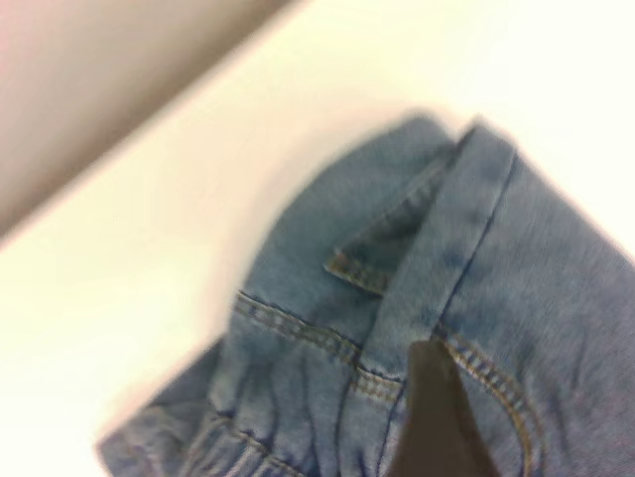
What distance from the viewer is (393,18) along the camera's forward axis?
338 mm

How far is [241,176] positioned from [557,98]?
0.565 feet

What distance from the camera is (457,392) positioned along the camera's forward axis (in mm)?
104

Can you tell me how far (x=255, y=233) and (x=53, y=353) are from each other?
12.6 cm

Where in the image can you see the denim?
(496,269)

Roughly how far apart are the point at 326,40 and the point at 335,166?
0.073 m

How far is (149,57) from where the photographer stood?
0.362m

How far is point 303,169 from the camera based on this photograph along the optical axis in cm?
32.9

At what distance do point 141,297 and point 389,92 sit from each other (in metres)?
0.174

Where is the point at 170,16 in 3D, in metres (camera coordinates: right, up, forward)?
(-0.091, 0.135, 0.363)

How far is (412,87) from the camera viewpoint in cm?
33.1

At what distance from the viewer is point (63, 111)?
0.362 metres

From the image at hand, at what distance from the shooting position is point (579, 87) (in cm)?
32.2

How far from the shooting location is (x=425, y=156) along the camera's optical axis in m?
0.324

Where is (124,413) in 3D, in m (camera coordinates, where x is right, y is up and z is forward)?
(-0.104, -0.088, 0.319)
